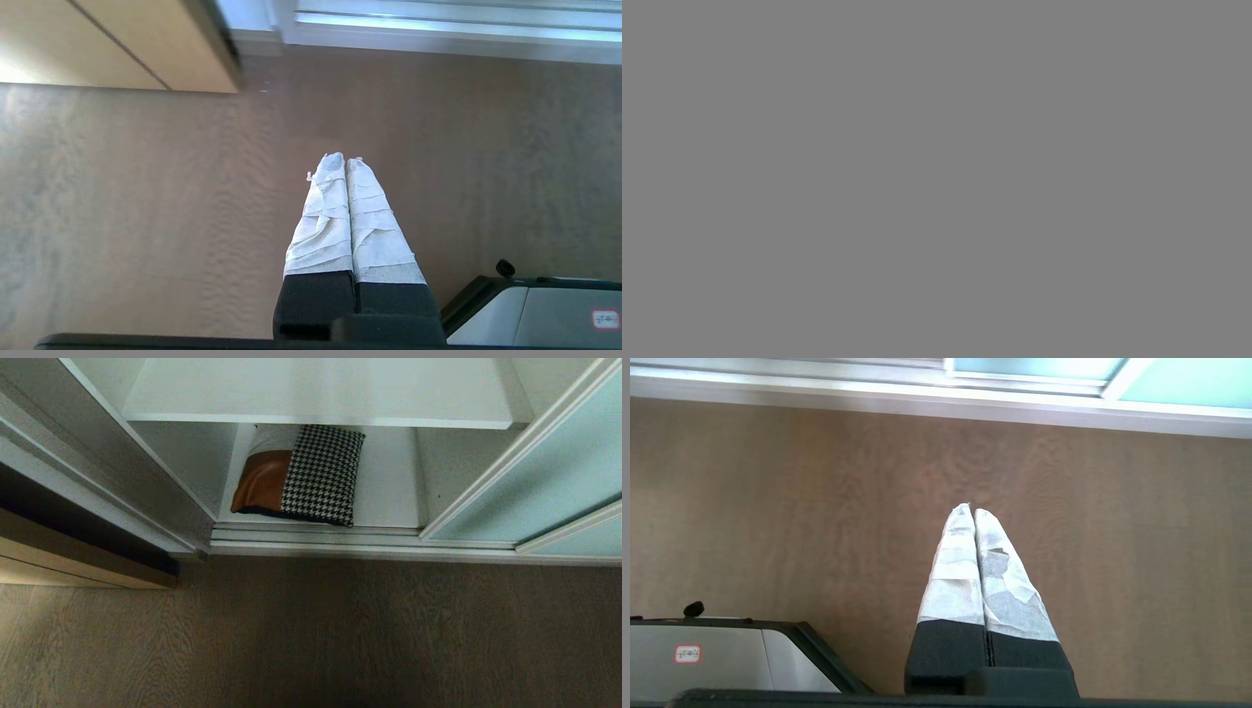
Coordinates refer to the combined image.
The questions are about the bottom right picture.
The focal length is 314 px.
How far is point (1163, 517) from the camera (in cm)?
67.8
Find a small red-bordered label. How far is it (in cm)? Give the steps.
Location: (688, 653)
Edge pixels: (674, 654), (700, 654)
Apparent span = 700 − 674 = 26 px
Actual span ≈ 3.2 cm
Distance = focal length × actual span / apparent span = 314 × 3.2 / 26 = 38.6 cm
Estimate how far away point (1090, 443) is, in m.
0.703
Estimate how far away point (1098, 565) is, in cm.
66.2
